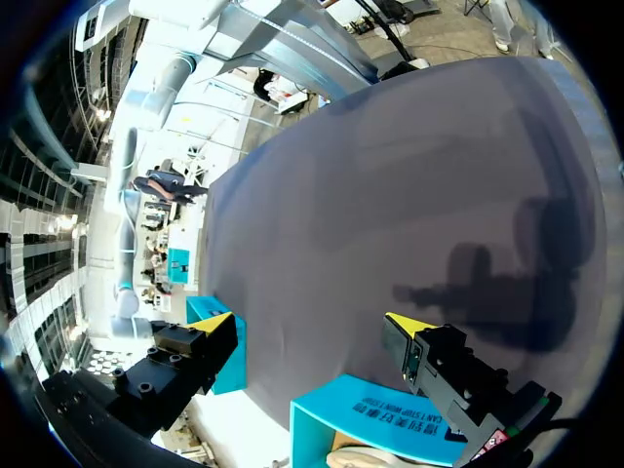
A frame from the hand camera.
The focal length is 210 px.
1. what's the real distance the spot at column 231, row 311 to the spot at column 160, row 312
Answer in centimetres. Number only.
725.0
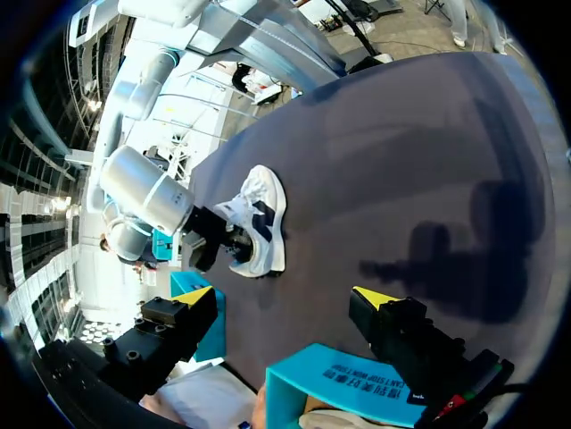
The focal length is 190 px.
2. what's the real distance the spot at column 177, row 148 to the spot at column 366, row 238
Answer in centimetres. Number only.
498.0
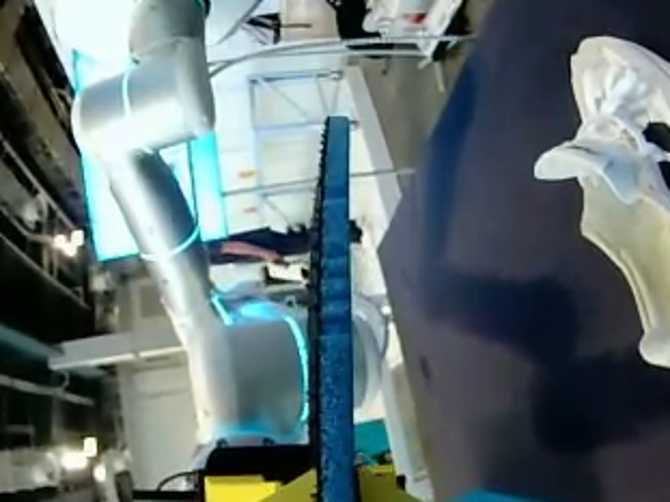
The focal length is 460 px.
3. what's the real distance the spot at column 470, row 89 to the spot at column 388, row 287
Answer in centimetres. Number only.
66.1
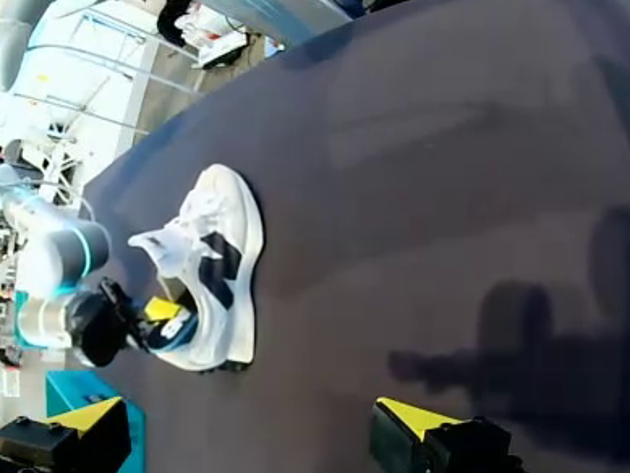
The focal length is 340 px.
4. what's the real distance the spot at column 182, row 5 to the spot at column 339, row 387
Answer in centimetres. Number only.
287.4
